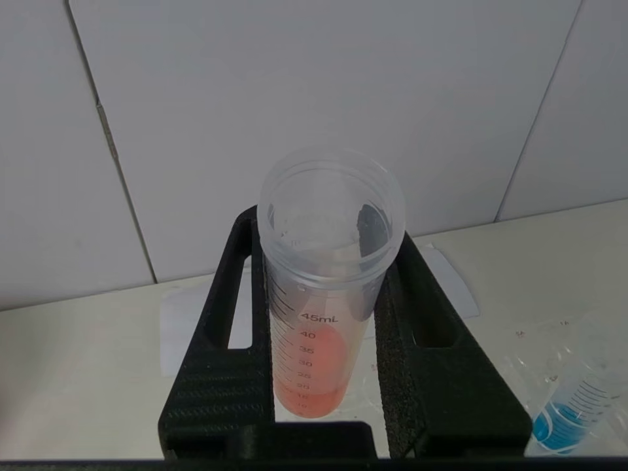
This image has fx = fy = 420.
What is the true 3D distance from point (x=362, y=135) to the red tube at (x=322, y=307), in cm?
31.7

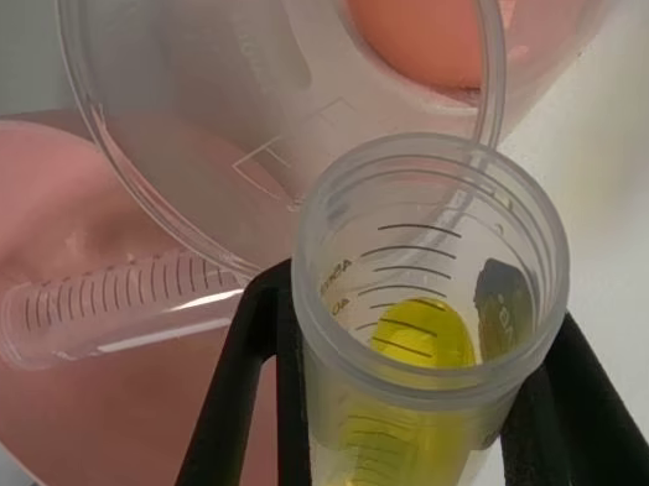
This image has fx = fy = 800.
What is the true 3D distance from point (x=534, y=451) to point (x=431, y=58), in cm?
15.5

